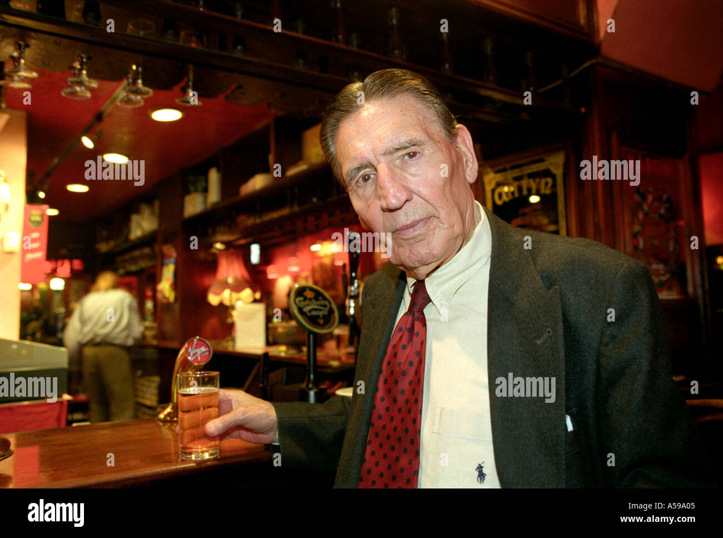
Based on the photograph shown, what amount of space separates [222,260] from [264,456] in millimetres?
5929

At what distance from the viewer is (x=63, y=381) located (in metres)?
3.41

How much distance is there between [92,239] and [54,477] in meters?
11.5

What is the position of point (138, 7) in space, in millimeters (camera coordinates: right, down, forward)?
(-799, -938, 1791)

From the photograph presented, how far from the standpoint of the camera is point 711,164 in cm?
632

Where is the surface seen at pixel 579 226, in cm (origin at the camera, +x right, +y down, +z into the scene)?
(142, -27, 324)

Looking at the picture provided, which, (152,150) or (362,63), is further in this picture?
(152,150)

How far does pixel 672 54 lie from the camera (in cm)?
340

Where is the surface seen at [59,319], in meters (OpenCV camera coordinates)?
(-5.41, 0.90, 8.94)

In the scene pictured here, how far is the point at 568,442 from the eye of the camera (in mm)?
1081

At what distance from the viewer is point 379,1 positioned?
8.05 ft

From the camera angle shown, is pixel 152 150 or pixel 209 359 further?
pixel 152 150

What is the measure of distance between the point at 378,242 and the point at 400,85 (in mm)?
424

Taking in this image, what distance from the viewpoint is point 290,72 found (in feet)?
7.11

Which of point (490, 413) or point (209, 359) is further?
point (209, 359)

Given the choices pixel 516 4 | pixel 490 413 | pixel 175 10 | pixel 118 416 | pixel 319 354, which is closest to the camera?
pixel 490 413

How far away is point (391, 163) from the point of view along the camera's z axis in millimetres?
1306

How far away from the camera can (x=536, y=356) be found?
3.70ft

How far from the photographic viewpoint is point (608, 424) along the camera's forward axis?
105cm

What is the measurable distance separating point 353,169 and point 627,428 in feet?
2.91

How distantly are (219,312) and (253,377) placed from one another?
4650 millimetres

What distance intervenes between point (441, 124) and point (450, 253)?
0.35 metres

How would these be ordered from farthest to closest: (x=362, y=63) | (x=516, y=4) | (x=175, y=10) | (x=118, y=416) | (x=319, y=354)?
1. (x=118, y=416)
2. (x=319, y=354)
3. (x=516, y=4)
4. (x=362, y=63)
5. (x=175, y=10)
